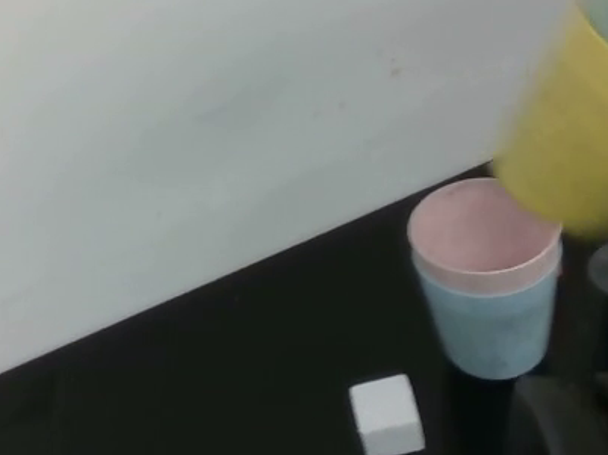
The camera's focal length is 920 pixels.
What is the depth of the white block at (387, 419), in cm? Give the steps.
Real size ~ 4.4 cm
Opposite edges: (377, 380), (396, 454)
Apparent size = sqrt((396 - 377)**2 + (454 - 380)**2) = 76 px
Depth = focal length * real size / apparent size = 920 * 4.4 / 76 = 53.3 cm
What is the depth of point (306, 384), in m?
0.602
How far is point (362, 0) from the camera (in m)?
0.618
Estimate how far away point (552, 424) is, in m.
0.099
